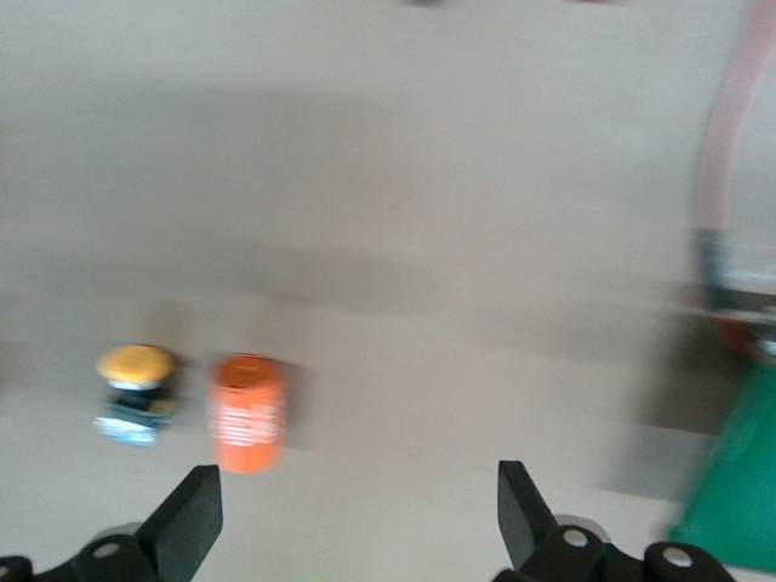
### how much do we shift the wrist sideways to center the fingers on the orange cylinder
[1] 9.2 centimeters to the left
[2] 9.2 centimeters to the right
1

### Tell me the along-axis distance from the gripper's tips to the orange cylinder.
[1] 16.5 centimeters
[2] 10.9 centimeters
1

